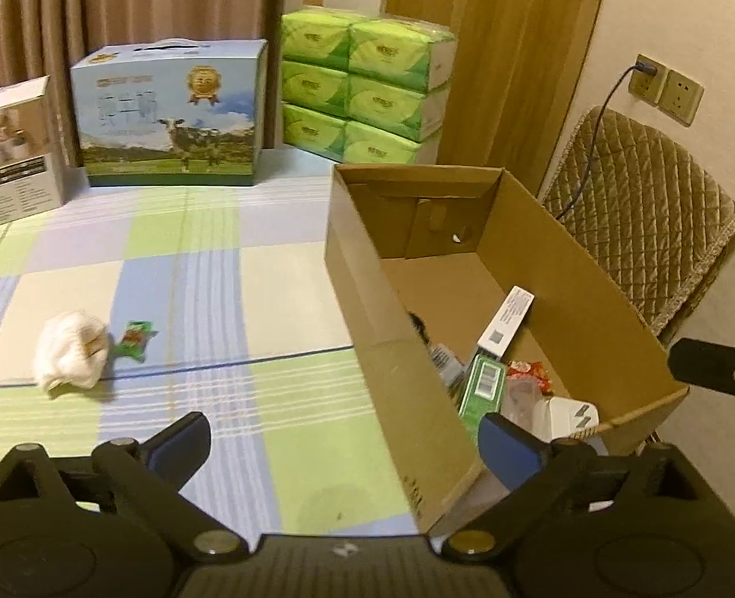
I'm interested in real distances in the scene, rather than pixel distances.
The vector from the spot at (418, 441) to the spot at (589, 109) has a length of 0.904m.
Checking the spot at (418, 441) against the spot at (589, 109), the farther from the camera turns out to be the spot at (589, 109).
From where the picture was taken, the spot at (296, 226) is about 0.575m away.
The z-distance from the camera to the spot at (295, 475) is 0.329m.
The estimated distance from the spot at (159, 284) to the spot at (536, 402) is 0.418m.
